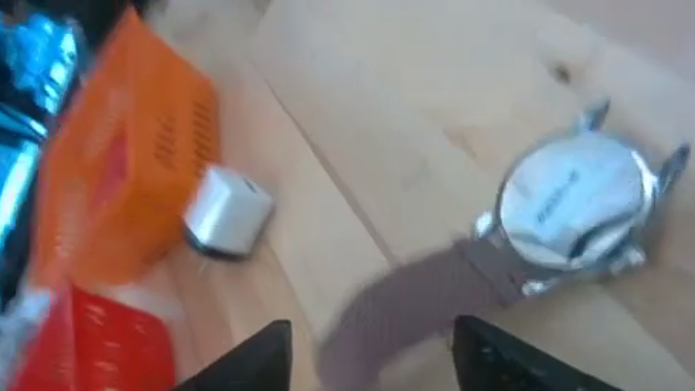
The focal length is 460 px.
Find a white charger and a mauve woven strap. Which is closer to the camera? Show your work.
White charger: at (230, 207), depth ≈ 19.8 cm
Mauve woven strap: at (464, 281), depth ≈ 12.6 cm
Comparison: 12.6 < 19.8
Closer: mauve woven strap
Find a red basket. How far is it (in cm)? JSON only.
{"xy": [98, 369], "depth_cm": 21.1}
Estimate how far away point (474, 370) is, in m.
0.10
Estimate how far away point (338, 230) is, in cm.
18.0
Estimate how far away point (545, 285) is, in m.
0.12
